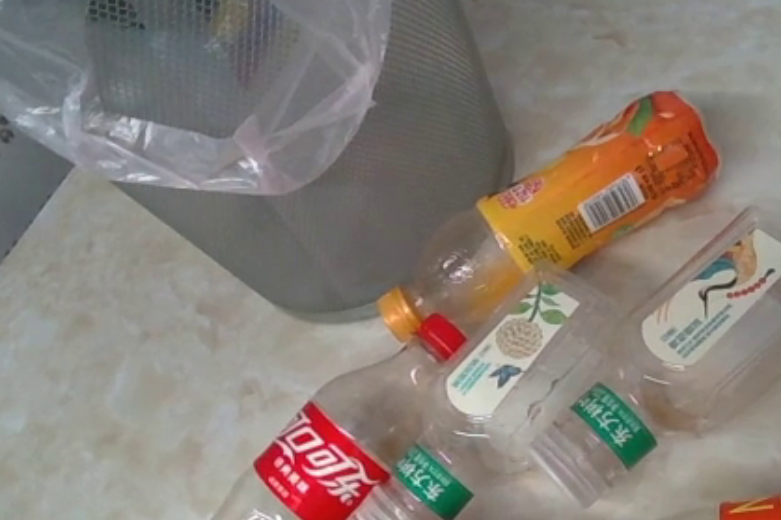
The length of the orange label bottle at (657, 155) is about 12.1 centimeters.
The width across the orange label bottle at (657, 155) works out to 5.4 centimeters.
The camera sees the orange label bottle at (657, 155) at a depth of 38.6 centimeters.
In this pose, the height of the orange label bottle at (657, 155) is 6.4 centimeters.
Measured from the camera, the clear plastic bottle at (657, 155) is 38.6 centimeters away.
